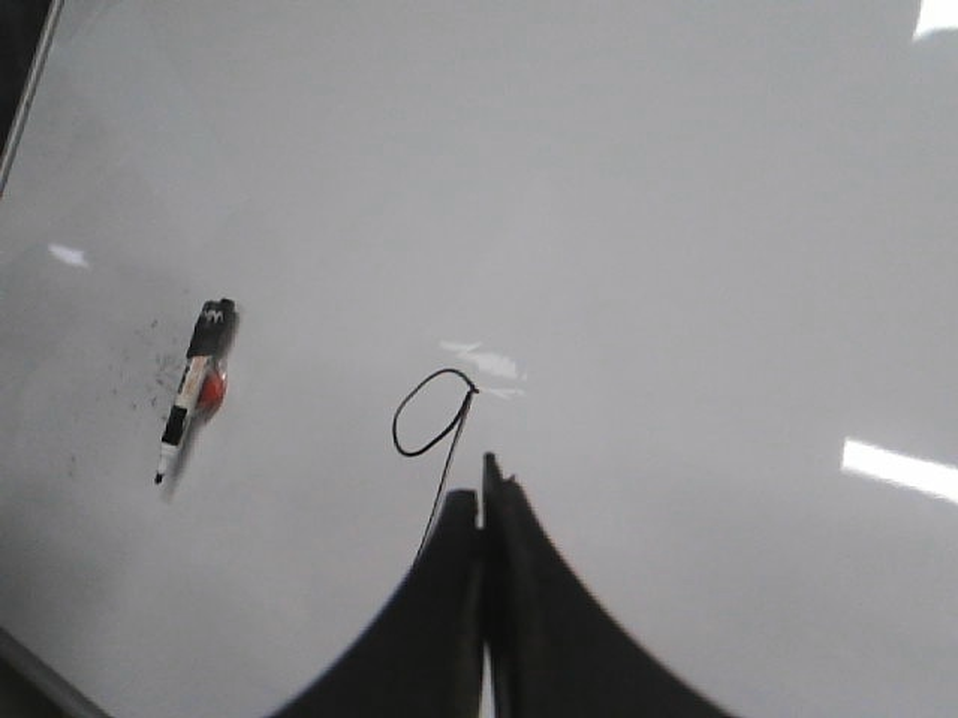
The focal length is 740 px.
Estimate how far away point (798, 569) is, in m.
0.348
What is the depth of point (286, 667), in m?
0.495
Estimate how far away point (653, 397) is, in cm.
40.6
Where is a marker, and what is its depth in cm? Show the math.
Location: (217, 317)
Edges: (156, 481), (224, 299)
Apparent size = sqrt((224 - 156)^2 + (481 - 299)^2) = 194 px
Real size ≈ 14.8 cm
Depth = focal length * real size / apparent size = 740 * 14.8 / 194 = 56.5 cm
